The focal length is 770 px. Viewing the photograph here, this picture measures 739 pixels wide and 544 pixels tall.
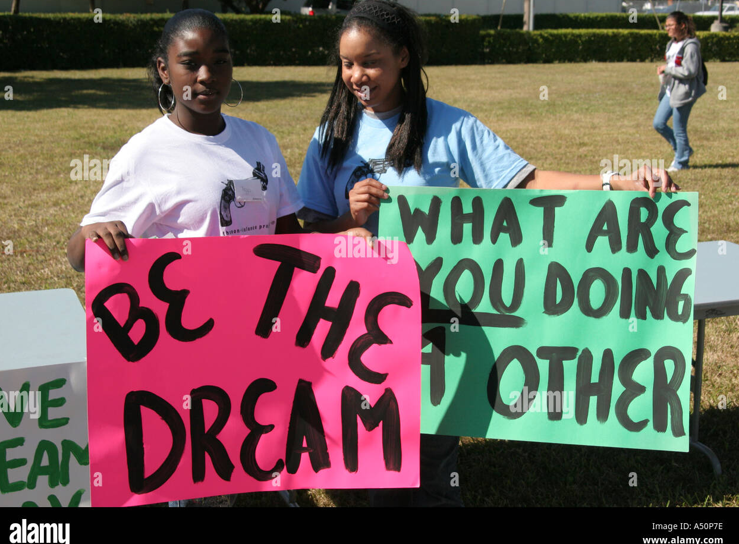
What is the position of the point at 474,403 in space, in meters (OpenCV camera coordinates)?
(0.33, 0.41, 2.42)

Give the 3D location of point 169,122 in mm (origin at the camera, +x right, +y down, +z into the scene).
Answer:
(-578, -430, 2226)

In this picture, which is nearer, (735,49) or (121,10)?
(735,49)

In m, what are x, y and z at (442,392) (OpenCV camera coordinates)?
(0.23, 0.38, 2.42)

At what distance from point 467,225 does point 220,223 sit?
76 centimetres

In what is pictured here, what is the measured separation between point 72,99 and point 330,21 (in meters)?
11.8

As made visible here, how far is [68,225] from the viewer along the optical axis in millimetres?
7100

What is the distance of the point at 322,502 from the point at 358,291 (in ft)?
4.56

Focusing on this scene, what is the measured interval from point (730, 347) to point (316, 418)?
3.21 metres

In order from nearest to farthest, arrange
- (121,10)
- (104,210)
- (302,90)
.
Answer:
(104,210), (302,90), (121,10)

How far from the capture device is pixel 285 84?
66.5 feet

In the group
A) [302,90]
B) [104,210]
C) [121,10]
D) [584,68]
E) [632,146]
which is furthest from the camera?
[121,10]

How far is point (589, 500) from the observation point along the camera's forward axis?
10.5ft

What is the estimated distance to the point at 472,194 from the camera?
238 centimetres

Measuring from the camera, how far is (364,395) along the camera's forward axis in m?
2.22

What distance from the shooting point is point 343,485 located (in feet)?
7.33

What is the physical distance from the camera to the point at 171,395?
7.07 ft

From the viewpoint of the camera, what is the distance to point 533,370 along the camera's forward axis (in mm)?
2407

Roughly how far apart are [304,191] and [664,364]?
1.29 meters

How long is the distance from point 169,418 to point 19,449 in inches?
20.9

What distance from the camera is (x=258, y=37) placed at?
1005 inches

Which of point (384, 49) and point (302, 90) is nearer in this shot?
point (384, 49)

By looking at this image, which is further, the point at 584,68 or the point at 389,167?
the point at 584,68
